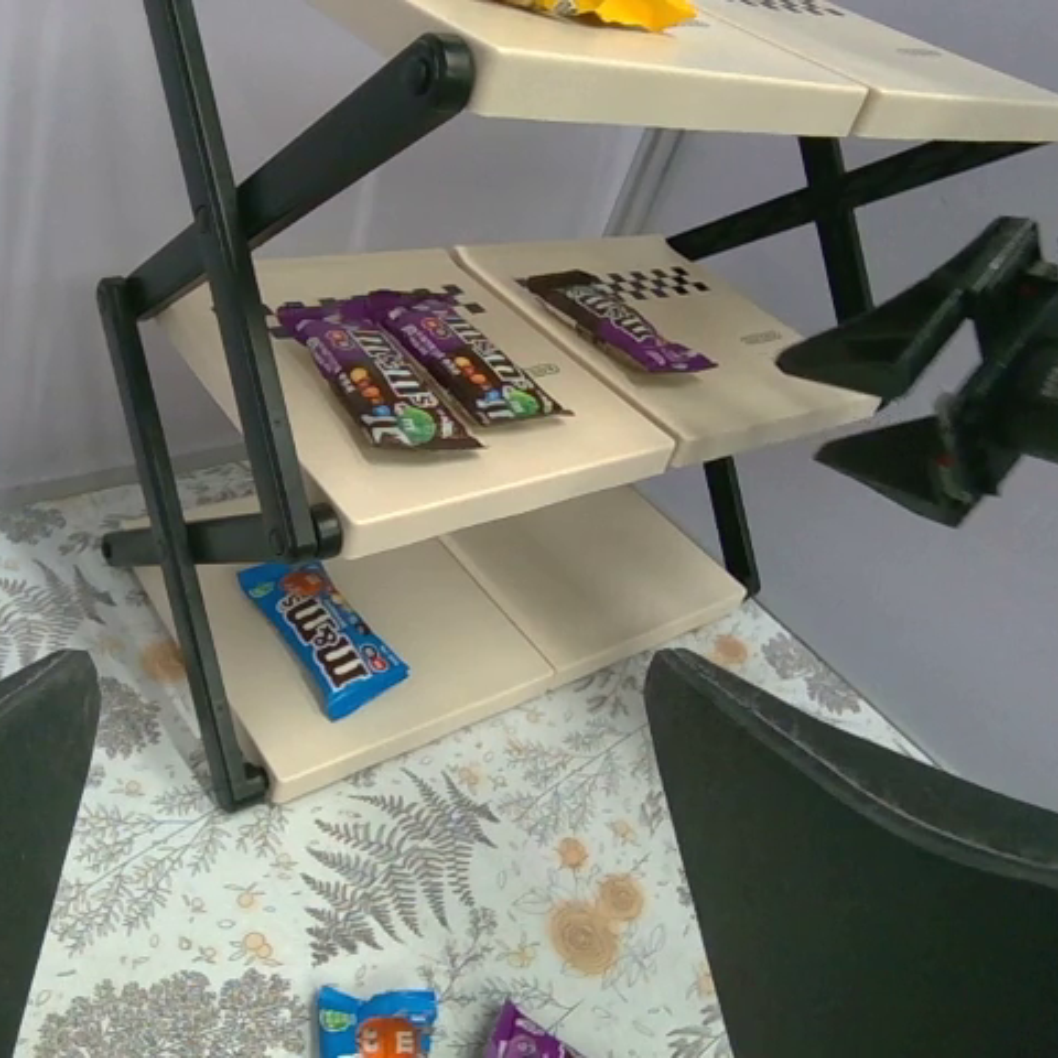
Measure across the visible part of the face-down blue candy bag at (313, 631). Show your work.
Physical span ≈ 5.0 cm
Edge pixels: (289, 647), (350, 607)
Span in pixels = √((350 - 289)² + (647 - 607)²) = 73 px
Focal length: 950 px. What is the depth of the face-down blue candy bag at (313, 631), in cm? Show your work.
Distance = focal length · physical span / span in pixels = 950 · 5.0 / 73 = 65.1 cm
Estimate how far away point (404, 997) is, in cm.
48.9
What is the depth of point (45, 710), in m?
0.124
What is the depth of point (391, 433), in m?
0.472
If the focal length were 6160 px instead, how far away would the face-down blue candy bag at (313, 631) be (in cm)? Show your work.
Distance = focal length · physical span / span in pixels = 6160 · 5.0 / 73 = 421.9 cm
